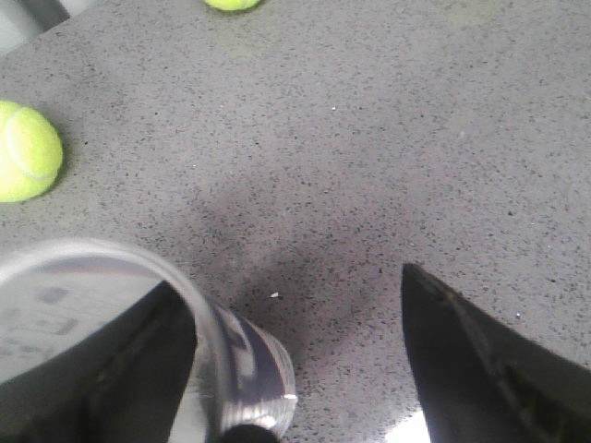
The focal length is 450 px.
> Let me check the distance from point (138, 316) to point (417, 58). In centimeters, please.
31.2 centimeters
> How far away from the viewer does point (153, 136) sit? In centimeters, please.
33.7 centimeters
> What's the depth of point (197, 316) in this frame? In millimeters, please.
128 millimeters
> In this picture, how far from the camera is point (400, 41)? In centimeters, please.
35.3 centimeters
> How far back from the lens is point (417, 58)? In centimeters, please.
34.7 centimeters
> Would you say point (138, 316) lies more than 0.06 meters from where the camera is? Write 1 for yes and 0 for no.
1
